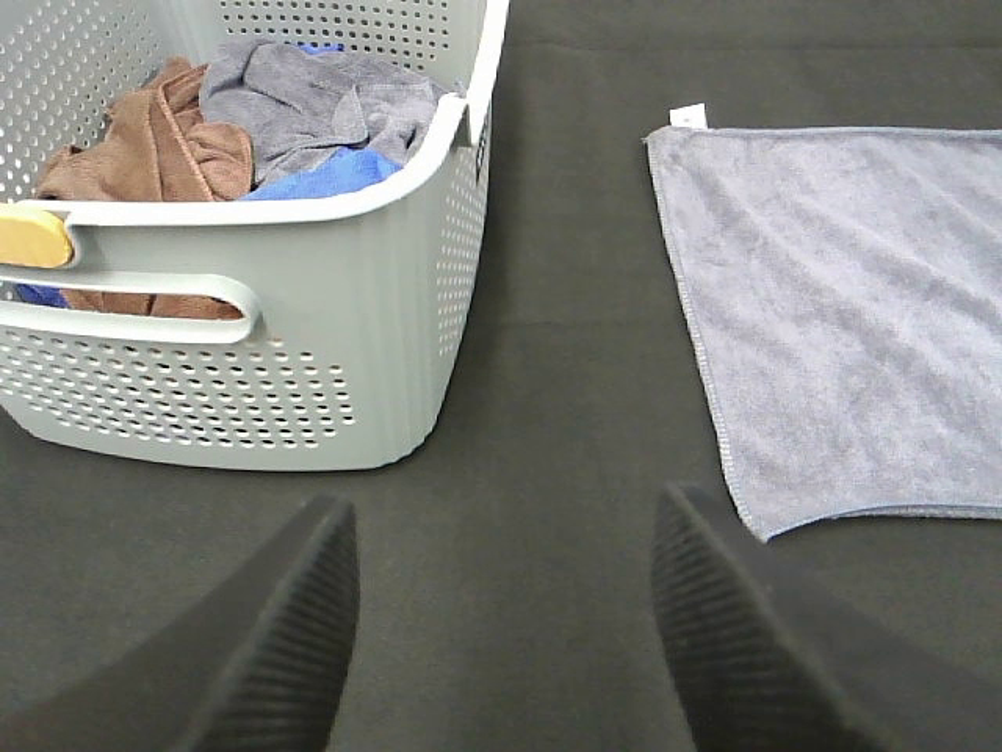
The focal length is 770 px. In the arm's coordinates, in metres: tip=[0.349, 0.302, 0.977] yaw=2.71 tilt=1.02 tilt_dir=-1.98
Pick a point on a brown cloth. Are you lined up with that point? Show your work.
Brown cloth: at (149, 149)
Going straight down, the gripper lands: below the picture
Offset right in the picture ≈ -0.216 m
Offset up in the picture ≈ 0.337 m
Picture right, in the arm's axes = (cos(yaw), sin(yaw)) = (cos(2.71), sin(2.71)) = (-0.908, 0.418)
Picture up, in the arm's axes = (-sin(yaw), cos(yaw)) = (-0.418, -0.908)
Move = offset right * picture right + offset up * picture up = -0.216 * (-0.908, 0.418) + 0.337 * (-0.418, -0.908) = (0.055, -0.396) m
New position = tip + move = (0.349, 0.302) + (0.055, -0.396) = (0.404, -0.094) m
Length of the move = sqrt(0.055^2 + (-0.396)^2) = 0.400 m
Lined up (within 0.02 m)? 0.400 >= 0.02, so no
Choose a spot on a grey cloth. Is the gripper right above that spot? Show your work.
Grey cloth: at (313, 102)
Going straight down, the gripper lands: below the picture
Offset right in the picture ≈ -0.120 m
Offset up in the picture ≈ 0.380 m
Picture right, in the arm's axes = (cos(yaw), sin(yaw)) = (cos(2.71), sin(2.71)) = (-0.908, 0.418)
Picture up, in the arm's axes = (-sin(yaw), cos(yaw)) = (-0.418, -0.908)
Move = offset right * picture right + offset up * picture up = -0.120 * (-0.908, 0.418) + 0.380 * (-0.418, -0.908) = (-0.050, -0.395) m
New position = tip + move = (0.349, 0.302) + (-0.050, -0.395) = (0.299, -0.093) m
Length of the move = sqrt((-0.050)^2 + (-0.395)^2) = 0.398 m
Lined up (within 0.02 m)? 0.398 >= 0.02, so no
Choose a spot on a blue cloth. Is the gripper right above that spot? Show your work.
Blue cloth: at (323, 173)
Going straight down, the gripper lands: below the picture
Offset right in the picture ≈ -0.105 m
Offset up in the picture ≈ 0.309 m
Picture right, in the arm's axes = (cos(yaw), sin(yaw)) = (cos(2.71), sin(2.71)) = (-0.908, 0.418)
Picture up, in the arm's axes = (-sin(yaw), cos(yaw)) = (-0.418, -0.908)
Move = offset right * picture right + offset up * picture up = -0.105 * (-0.908, 0.418) + 0.309 * (-0.418, -0.908) = (-0.034, -0.324) m
New position = tip + move = (0.349, 0.302) + (-0.034, -0.324) = (0.315, -0.022) m
Length of the move = sqrt((-0.034)^2 + (-0.324)^2) = 0.326 m
Lined up (within 0.02 m)? 0.326 >= 0.02, so no
